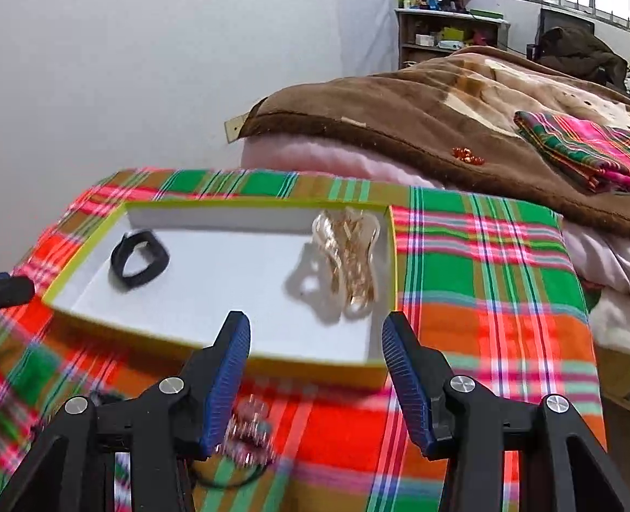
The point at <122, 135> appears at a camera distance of 86.4 centimetres.
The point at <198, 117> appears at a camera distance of 106.7 centimetres.
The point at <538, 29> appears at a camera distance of 152.0 centimetres.
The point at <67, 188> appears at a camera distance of 77.5 centimetres.
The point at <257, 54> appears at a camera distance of 113.8 centimetres.
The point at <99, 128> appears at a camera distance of 78.8 centimetres.
